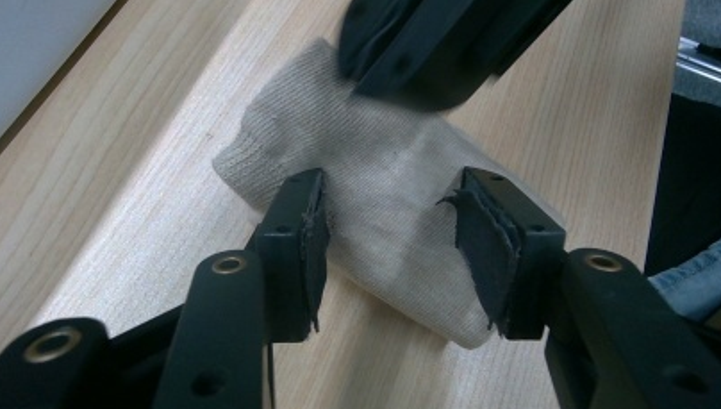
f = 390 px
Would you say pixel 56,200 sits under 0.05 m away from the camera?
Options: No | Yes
No
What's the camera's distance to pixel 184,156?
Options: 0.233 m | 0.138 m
0.138 m
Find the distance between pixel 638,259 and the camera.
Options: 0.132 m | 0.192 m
0.132 m
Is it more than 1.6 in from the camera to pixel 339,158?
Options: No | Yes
Yes
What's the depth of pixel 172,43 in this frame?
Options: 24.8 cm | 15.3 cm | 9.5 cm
15.3 cm
